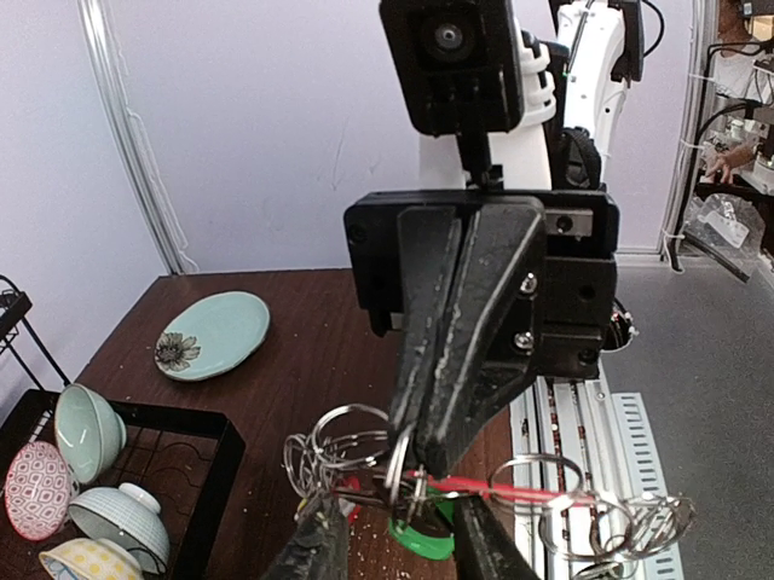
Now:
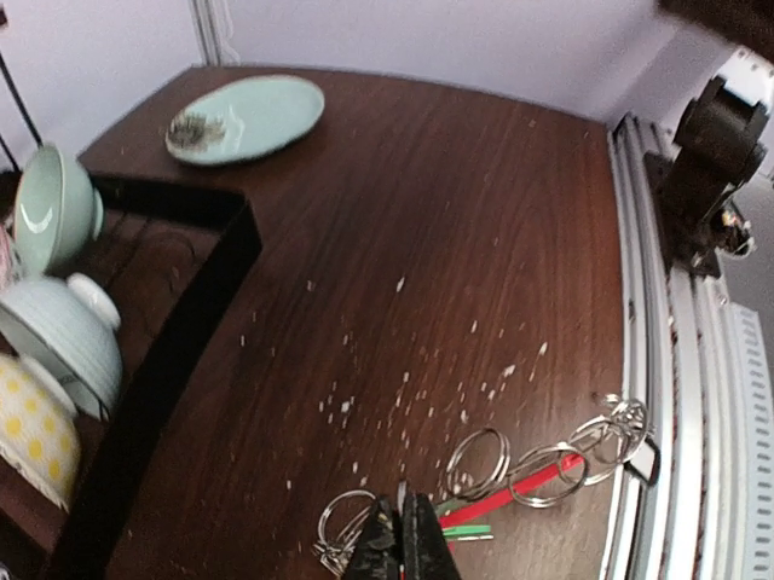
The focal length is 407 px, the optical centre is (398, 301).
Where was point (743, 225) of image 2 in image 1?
[624, 315]
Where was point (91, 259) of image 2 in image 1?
[120, 461]
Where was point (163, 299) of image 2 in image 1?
[185, 488]
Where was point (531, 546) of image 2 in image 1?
out of view
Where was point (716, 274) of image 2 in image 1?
[596, 376]
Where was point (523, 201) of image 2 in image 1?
hidden
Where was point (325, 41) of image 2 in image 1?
[263, 245]
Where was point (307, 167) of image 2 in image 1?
[266, 372]
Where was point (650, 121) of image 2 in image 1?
hidden
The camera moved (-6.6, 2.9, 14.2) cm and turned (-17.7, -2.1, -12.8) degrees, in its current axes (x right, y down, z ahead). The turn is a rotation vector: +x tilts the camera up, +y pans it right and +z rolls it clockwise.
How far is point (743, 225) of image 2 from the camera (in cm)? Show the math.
Same point in image 1: (624, 315)
Lens distortion: too large to triangulate
Estimated depth ≈ 36.6 cm
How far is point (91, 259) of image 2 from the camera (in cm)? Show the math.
Same point in image 1: (120, 461)
Lens distortion: too large to triangulate
Estimated depth ≈ 30.1 cm
